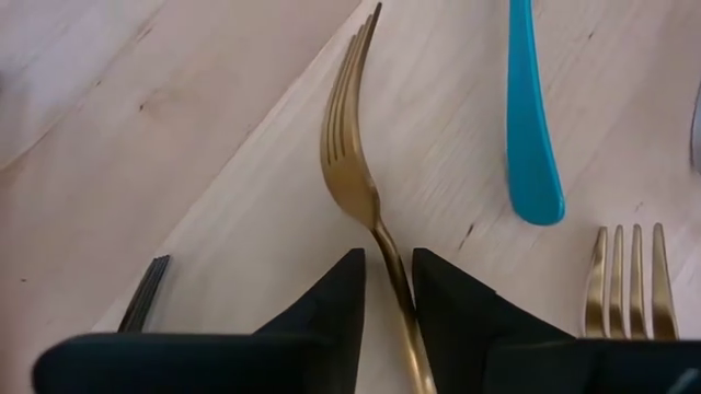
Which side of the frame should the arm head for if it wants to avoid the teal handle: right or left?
left
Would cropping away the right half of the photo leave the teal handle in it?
no
